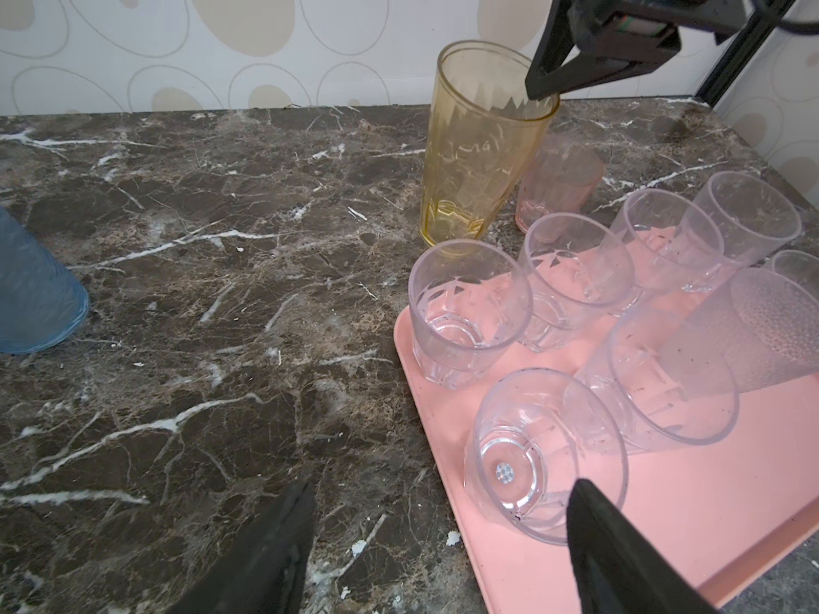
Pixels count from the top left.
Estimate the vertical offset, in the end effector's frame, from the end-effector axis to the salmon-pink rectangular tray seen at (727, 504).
down by 160 mm
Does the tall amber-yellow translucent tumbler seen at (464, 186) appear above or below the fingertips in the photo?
above
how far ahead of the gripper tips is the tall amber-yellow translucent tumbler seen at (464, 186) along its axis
212 mm
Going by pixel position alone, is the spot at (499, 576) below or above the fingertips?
below
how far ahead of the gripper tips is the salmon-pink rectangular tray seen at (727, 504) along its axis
111 mm
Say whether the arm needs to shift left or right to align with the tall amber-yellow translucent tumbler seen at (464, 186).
right
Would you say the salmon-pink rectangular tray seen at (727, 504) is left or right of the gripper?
right
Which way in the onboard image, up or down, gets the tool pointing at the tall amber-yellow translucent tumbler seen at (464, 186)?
up
